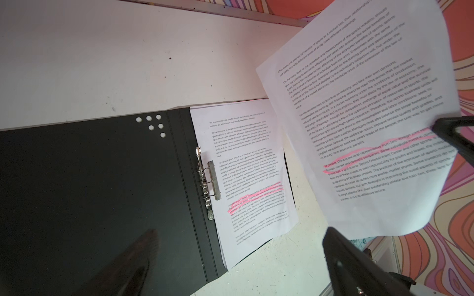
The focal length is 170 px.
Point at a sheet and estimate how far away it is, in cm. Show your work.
Location: (237, 133)
Endpoints: (231, 103), (262, 244)
Size in pixels = sqrt((262 - 231)^2 + (244 - 103)^2) = 144 px
Actual size: about 30.0 cm
Depth = focal length * actual size / size in pixels = 170 * 30.0 / 144 = 35.4 cm
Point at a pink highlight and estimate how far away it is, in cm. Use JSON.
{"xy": [277, 187], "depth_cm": 39.7}
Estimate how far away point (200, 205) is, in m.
0.310
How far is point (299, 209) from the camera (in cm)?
43.9
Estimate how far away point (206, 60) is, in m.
0.336
